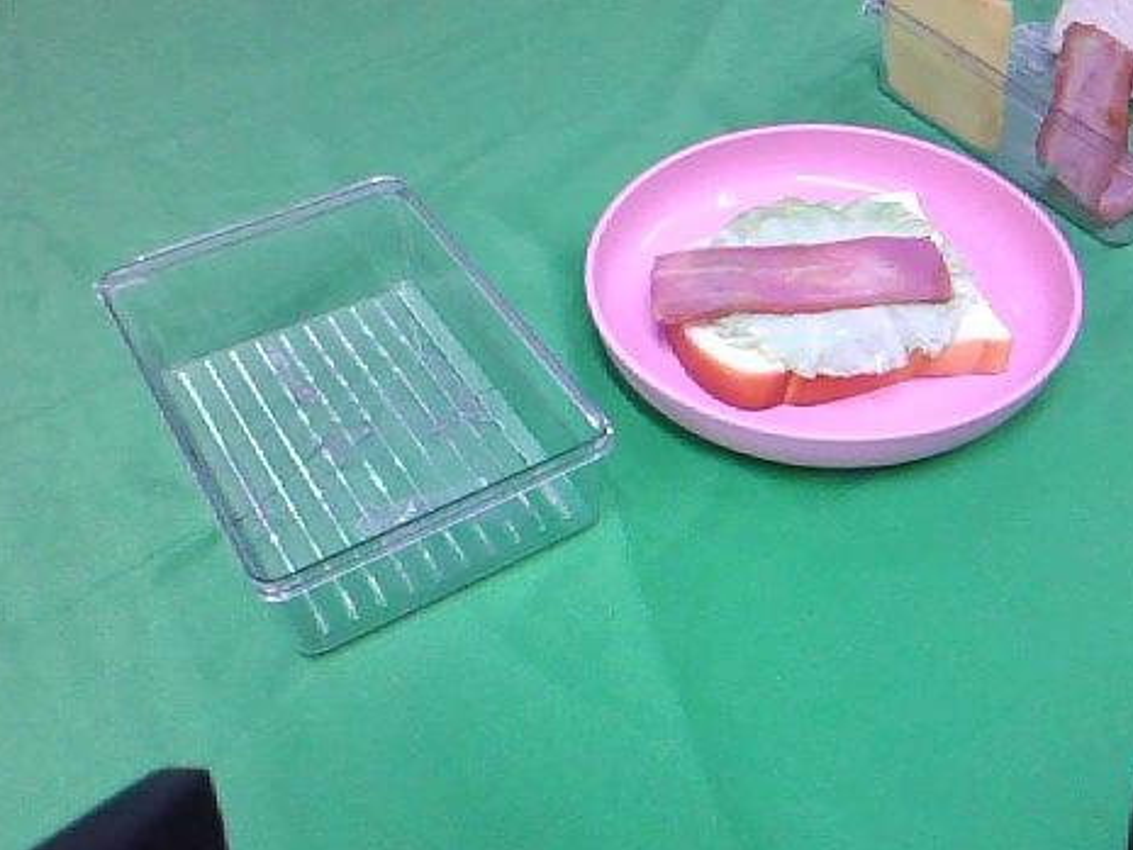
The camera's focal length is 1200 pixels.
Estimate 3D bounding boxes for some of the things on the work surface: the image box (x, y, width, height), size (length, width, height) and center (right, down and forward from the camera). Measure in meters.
1. clear plastic basket: [97, 178, 517, 475]; [0.190, 0.133, 0.050]; [-0.080, -0.011, 0.486] m

